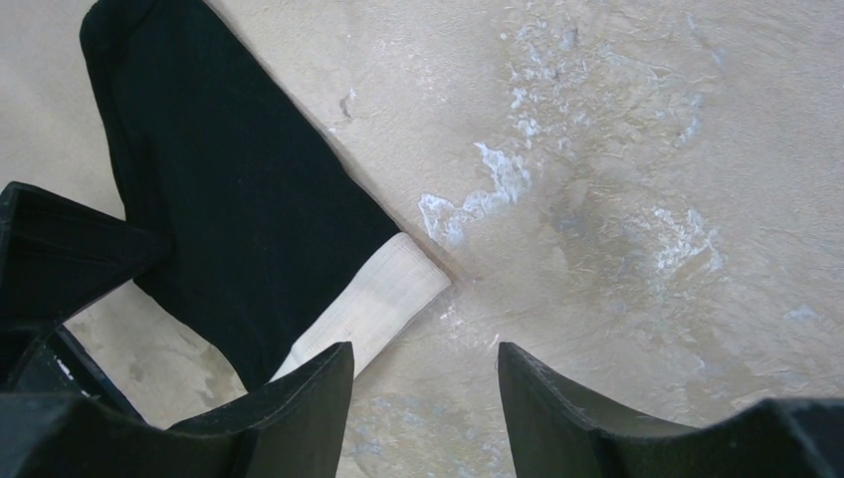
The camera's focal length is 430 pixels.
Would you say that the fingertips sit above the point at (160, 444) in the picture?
Yes.
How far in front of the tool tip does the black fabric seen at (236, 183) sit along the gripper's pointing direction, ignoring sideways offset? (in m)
Around 0.119 m to go.
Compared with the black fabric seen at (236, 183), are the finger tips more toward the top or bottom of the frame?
The finger tips are nearer the bottom of the frame than the black fabric seen at (236, 183).
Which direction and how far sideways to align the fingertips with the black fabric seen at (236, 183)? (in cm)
10.4 cm left, more or less.
